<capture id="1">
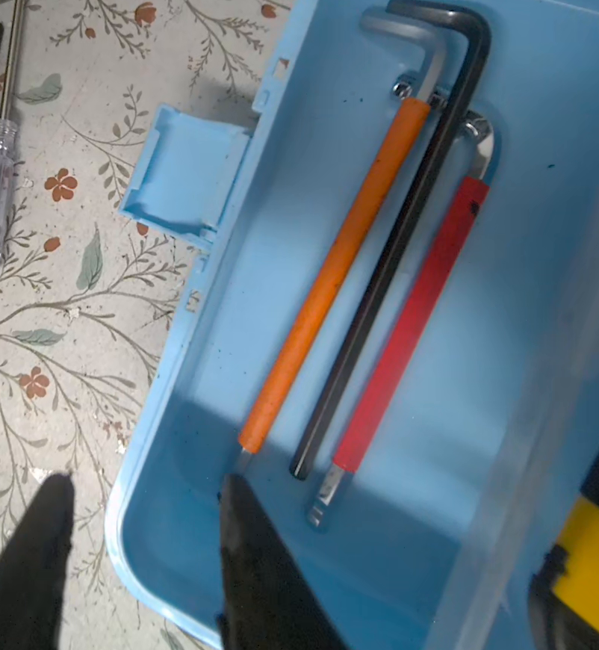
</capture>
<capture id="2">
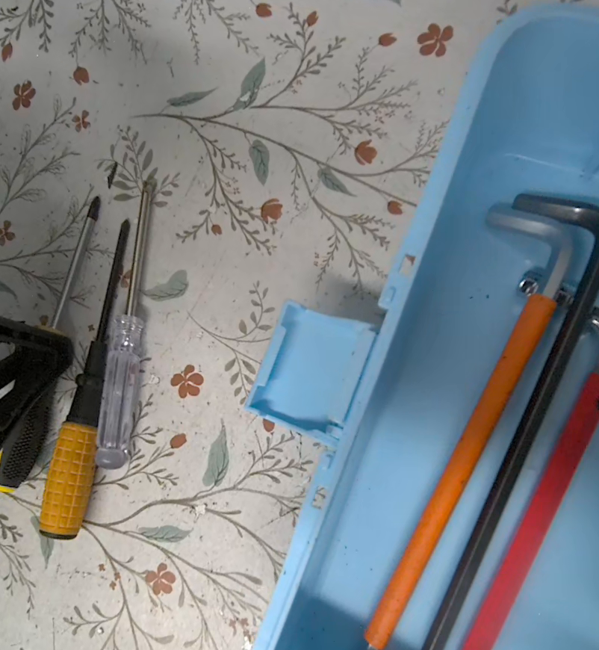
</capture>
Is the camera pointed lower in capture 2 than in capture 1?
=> no
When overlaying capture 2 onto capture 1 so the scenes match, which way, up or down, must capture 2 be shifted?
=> up
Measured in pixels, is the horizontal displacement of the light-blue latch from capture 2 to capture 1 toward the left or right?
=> left
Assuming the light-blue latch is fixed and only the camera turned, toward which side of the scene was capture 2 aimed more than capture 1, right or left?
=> left
